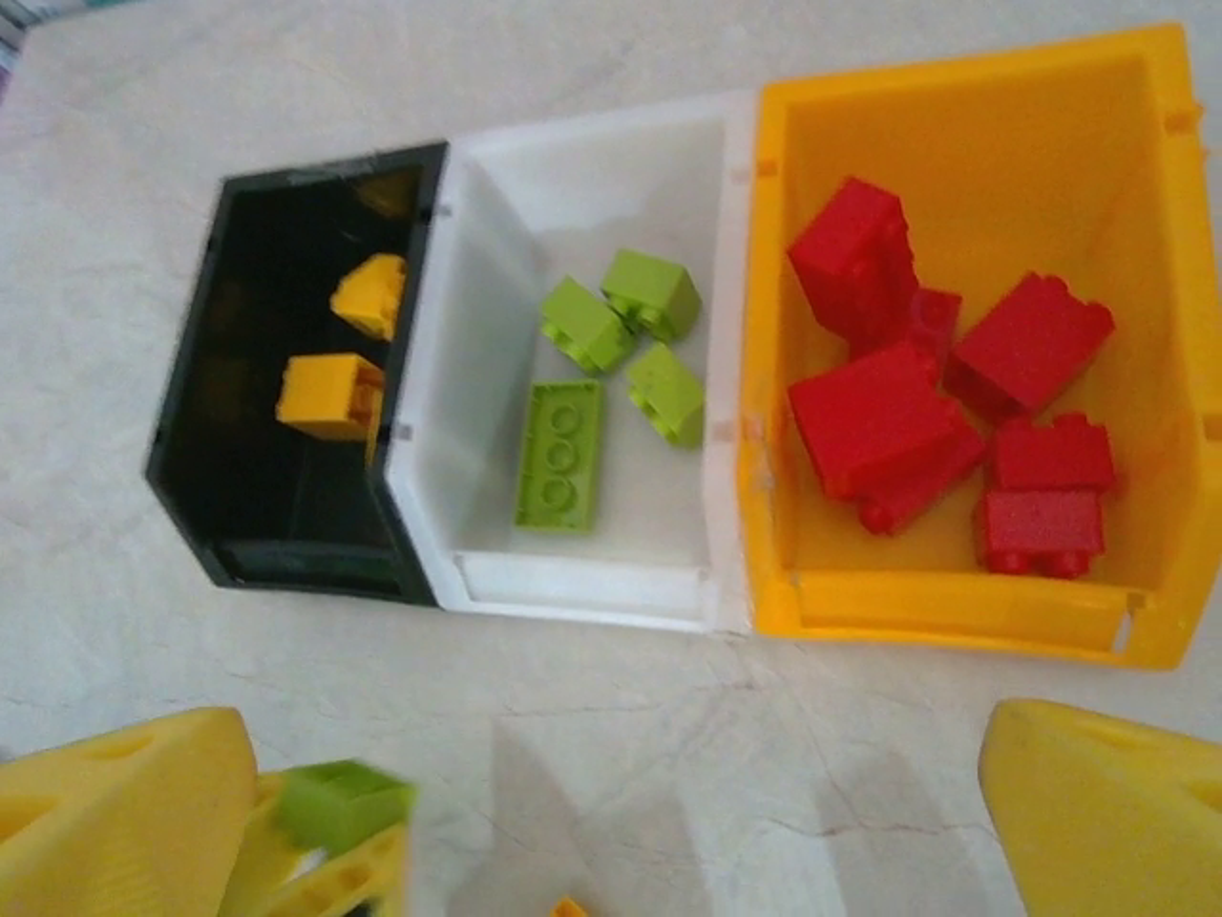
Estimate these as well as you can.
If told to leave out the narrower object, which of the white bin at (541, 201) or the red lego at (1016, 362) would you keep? The white bin.
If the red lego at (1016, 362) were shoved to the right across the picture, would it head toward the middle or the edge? The edge.
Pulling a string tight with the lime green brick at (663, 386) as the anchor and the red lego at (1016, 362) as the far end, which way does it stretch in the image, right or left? Right.
